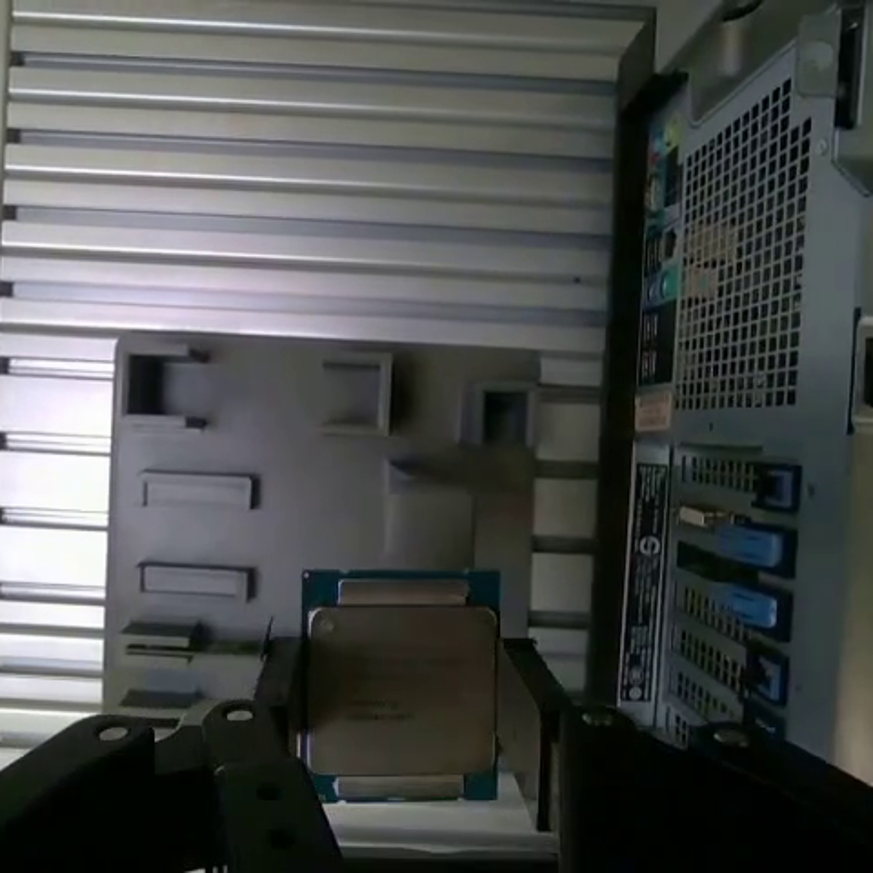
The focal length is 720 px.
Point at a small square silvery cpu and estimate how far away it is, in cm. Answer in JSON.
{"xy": [402, 644], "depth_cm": 16.0}
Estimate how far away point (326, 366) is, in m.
0.360
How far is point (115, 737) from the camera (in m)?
0.100
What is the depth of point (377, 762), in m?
0.159
